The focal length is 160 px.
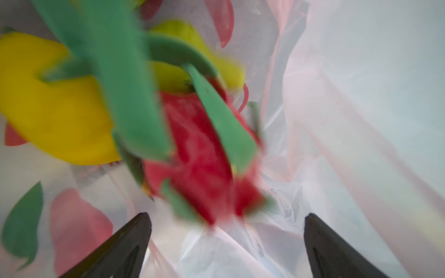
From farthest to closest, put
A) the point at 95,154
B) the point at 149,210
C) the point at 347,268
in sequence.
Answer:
the point at 149,210
the point at 95,154
the point at 347,268

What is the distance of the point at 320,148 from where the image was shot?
1.055ft

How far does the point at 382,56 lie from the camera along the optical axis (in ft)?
1.048

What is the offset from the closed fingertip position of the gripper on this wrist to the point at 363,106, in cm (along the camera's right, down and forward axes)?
(29.6, -10.8, 24.0)

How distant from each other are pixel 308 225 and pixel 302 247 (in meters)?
0.245

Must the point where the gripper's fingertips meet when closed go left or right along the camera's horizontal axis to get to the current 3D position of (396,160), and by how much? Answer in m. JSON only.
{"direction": "right", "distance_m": 0.372}

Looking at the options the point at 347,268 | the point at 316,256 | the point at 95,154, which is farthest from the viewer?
the point at 95,154

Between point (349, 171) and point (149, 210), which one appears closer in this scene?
point (149, 210)

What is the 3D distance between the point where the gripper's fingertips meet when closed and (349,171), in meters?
0.351

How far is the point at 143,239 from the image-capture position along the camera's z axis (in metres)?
0.090

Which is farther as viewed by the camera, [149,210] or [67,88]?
[149,210]

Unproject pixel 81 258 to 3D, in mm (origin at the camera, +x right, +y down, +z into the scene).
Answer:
(-144, 116, 156)

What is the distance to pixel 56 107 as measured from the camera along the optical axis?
0.084 meters

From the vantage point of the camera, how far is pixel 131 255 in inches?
3.19

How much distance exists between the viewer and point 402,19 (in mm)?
289

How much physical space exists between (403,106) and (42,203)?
561mm

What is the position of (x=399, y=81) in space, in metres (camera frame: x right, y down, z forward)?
(0.352, -0.100, 0.314)

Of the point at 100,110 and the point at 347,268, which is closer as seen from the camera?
the point at 347,268

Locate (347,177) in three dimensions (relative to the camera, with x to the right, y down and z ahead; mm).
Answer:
(256, 86, 326)

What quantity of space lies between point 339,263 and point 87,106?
0.149 m

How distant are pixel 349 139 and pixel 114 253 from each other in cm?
41.3

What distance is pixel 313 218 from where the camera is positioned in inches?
3.39

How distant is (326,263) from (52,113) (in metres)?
0.159

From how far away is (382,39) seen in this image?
1.029 ft

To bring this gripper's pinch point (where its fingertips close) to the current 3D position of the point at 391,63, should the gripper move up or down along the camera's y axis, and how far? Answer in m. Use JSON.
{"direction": "up", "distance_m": 0.186}

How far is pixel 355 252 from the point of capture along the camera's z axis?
0.209 ft

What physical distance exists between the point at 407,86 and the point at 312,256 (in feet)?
1.359
